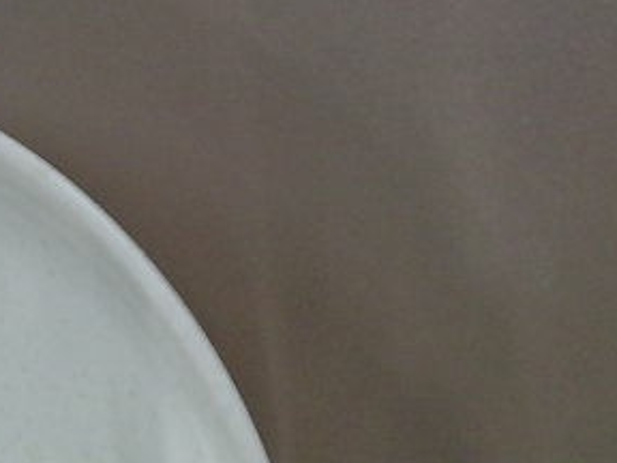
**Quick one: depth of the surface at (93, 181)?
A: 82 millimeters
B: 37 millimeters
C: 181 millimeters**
C

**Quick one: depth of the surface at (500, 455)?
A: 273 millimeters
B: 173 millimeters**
B

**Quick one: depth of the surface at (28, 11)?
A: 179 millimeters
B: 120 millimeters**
A

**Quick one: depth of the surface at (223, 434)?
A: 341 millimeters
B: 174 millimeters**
B

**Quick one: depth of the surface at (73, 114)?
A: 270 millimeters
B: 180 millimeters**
B

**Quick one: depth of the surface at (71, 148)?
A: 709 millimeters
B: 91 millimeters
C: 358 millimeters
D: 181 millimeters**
D

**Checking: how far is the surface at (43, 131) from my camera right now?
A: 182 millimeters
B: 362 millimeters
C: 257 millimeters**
A

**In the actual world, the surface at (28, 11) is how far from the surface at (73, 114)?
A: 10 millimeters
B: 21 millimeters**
B

